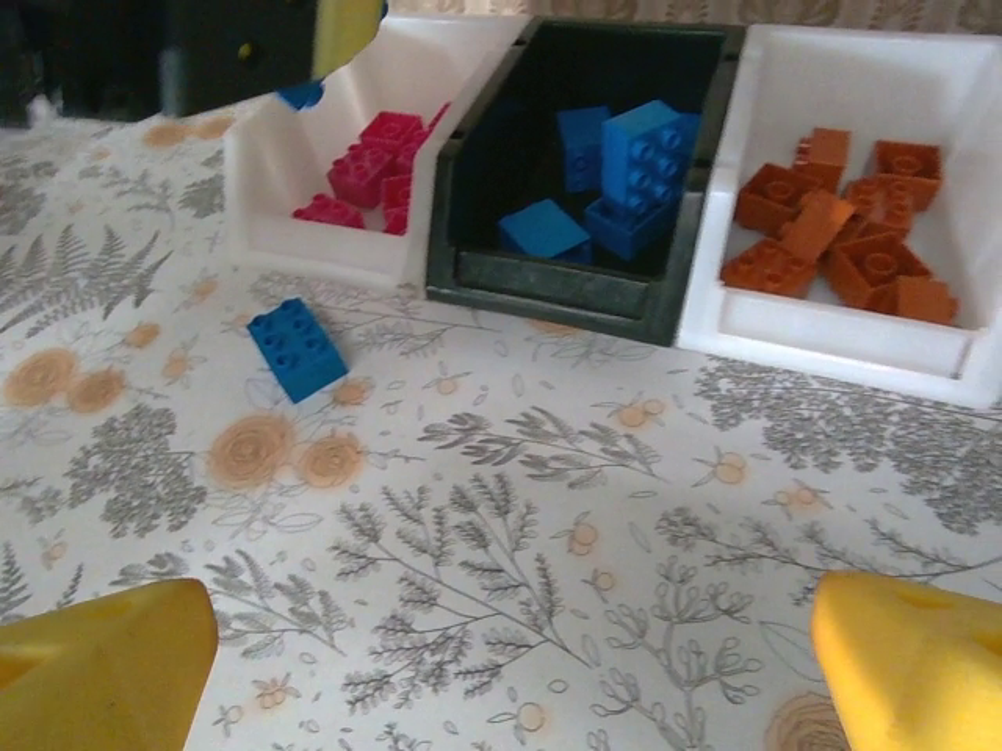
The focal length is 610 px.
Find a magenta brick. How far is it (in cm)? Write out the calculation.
Location: (356, 176)
Edges: (334, 164), (381, 182)
Apparent size = sqrt((381 - 334)**2 + (182 - 164)**2) = 50 px
True size ~ 3.1 cm
Depth = focal length * true size / apparent size = 610 * 3.1 / 50 = 37.8 cm
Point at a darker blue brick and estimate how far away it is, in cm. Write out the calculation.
Location: (304, 360)
Edges: (268, 365), (325, 332)
Apparent size = sqrt((325 - 268)**2 + (365 - 332)**2) = 66 px
True size ~ 3.1 cm
Depth = focal length * true size / apparent size = 610 * 3.1 / 66 = 28.7 cm
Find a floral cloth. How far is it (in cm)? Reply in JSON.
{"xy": [534, 535], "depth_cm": 24.9}
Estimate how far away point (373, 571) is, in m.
0.248
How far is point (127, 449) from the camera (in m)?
0.298
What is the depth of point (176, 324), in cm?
34.7
